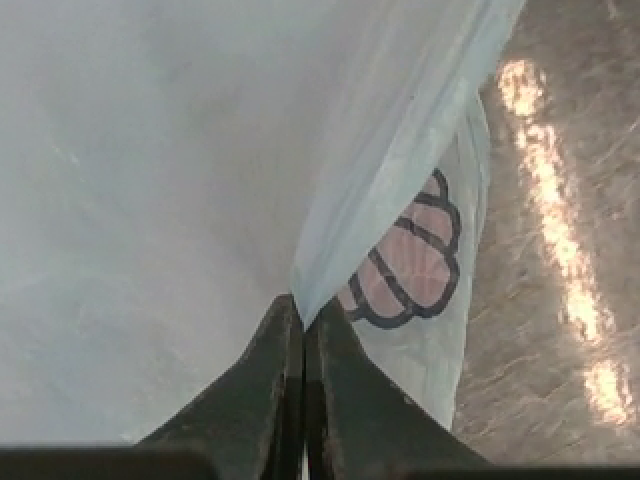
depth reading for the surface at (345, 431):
8.7 centimeters
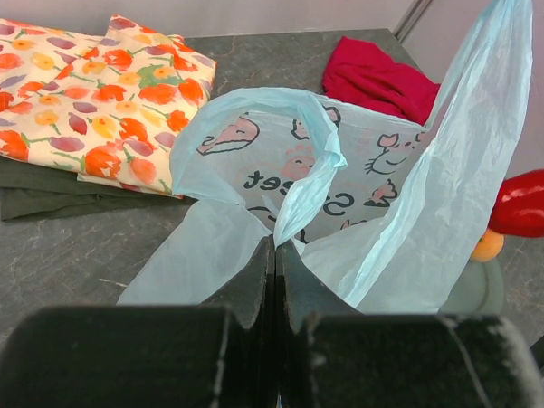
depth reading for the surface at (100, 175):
41.6 centimeters
